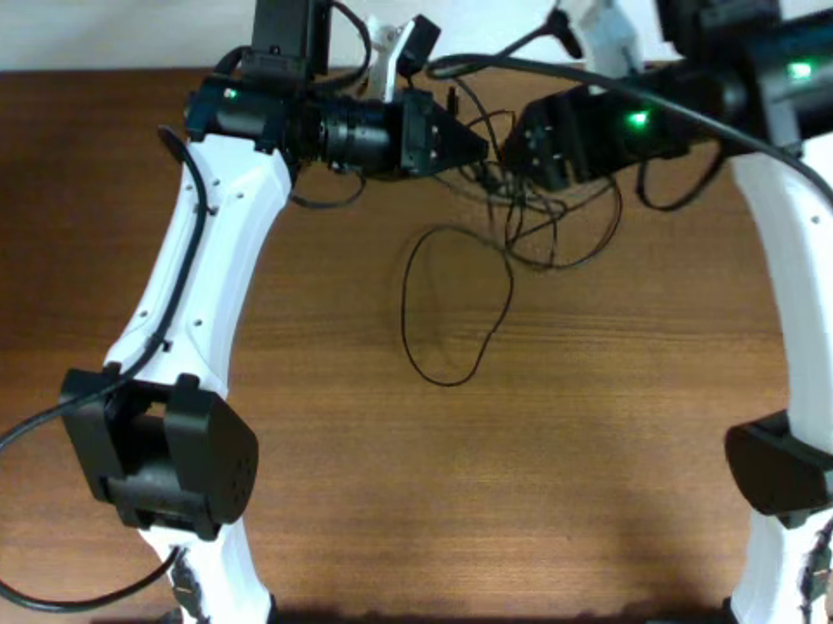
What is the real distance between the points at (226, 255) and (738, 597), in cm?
50.9
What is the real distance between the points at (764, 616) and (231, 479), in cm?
43.9
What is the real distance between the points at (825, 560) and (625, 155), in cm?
33.2
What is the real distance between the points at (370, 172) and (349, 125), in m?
0.07
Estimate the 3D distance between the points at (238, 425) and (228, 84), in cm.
23.9
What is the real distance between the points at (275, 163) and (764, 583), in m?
0.49
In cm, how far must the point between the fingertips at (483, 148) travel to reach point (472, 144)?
1.5
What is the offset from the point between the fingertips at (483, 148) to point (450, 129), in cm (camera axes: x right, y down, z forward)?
-3.0, -1.2, -2.2
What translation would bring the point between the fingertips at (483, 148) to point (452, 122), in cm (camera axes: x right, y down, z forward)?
-2.8, -1.7, -2.6
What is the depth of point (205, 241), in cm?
50.2
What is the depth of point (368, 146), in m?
0.65
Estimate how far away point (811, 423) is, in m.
0.47
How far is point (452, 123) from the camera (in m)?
0.69
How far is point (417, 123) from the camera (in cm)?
66.8
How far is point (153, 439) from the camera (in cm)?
51.0
